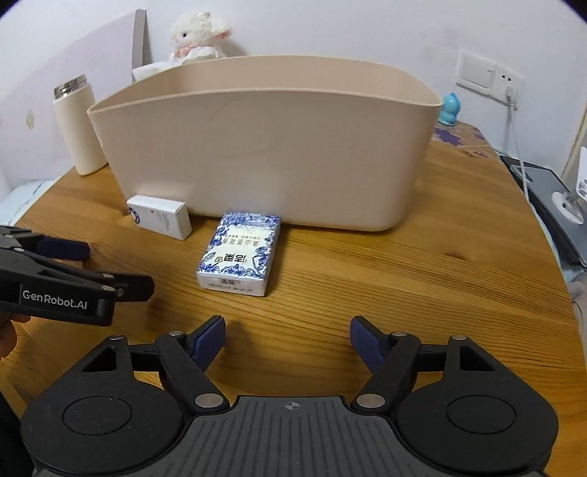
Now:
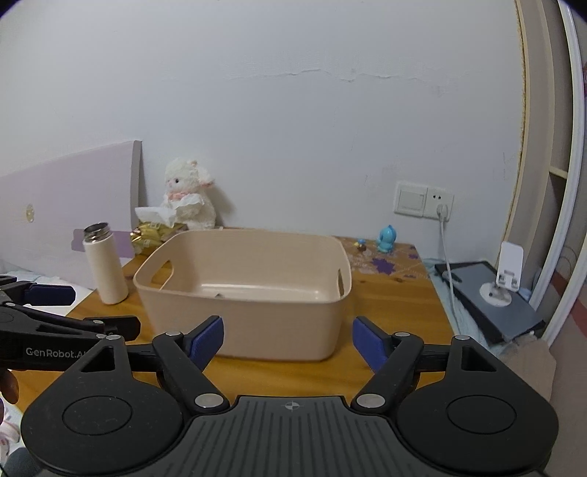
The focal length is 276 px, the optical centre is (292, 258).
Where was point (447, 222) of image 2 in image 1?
[516, 109]
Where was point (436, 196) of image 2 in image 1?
[505, 77]
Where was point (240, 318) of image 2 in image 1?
[240, 133]
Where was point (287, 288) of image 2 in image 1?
hidden
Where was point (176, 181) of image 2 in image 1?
[184, 34]
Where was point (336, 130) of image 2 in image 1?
out of view
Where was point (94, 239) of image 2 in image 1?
[64, 93]
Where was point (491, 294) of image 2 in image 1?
[564, 205]
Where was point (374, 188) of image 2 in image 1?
[433, 50]
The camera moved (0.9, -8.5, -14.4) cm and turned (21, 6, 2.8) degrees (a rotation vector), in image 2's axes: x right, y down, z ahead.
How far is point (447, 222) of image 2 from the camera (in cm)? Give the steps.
In image 1: (516, 109)
Lens distortion: too large to triangulate
Depth ~ 69.9 cm
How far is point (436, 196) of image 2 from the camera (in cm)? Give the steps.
In image 1: (505, 77)
Lens distortion: too large to triangulate
Depth ~ 67.1 cm
